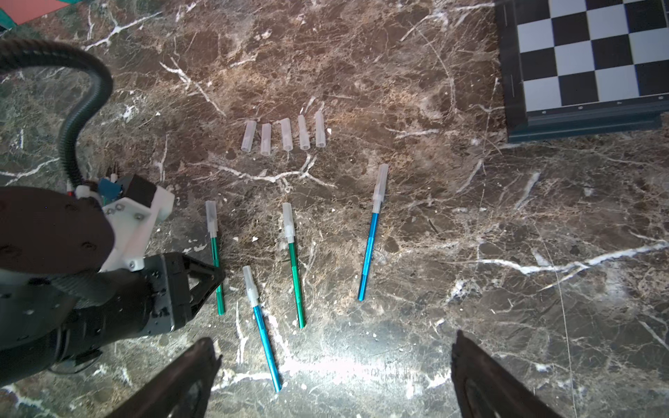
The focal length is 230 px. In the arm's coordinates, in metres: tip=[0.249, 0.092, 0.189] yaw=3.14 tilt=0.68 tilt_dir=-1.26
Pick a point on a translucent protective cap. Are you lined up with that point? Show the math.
Translucent protective cap: pixel (252, 291)
Where the gripper would land, going straight down: (369, 291)
Error right in the picture ≈ -0.144 m
Error up in the picture ≈ -0.004 m
Picture right, in the arm's axes = (cos(yaw), sin(yaw)) = (cos(3.14), sin(3.14)) = (-1.000, 0.002)
Picture up, in the arm's axes = (-sin(yaw), cos(yaw)) = (-0.002, -1.000)
Move = error right × picture right + error up × picture up = -0.144 × (-1.000, 0.002) + (-0.004) × (-0.002, -1.000) = (0.144, 0.004) m
Target = tip + move = (0.249, 0.092) + (0.144, 0.004) = (0.393, 0.096) m
Length of the move = √(0.144² + 0.004²) = 0.144 m
Lined up (within 0.02 m)? 0.144 ≥ 0.02, so no
